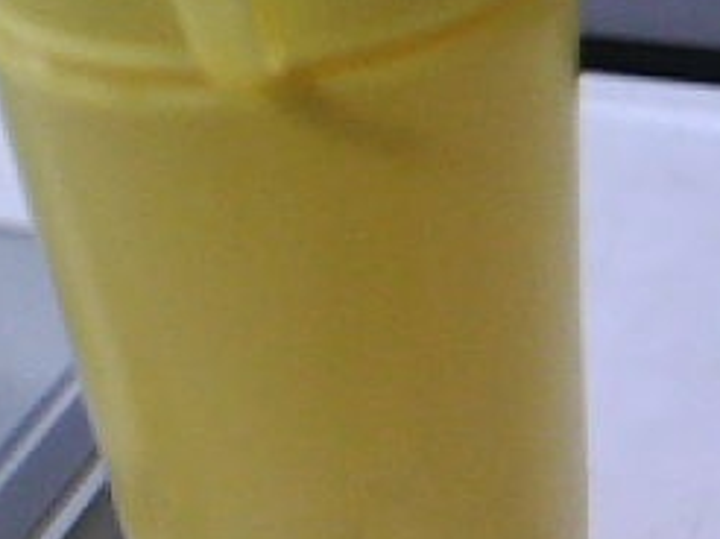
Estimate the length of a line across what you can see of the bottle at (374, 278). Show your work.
Real span ≈ 5.7 cm
Endpoints: (62, 300), (576, 264)
Apparent span = sqrt((576 - 62)^2 + (300 - 264)^2) = 515 px
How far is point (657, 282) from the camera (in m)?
0.345
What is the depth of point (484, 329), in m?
0.148
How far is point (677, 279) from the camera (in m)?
0.345
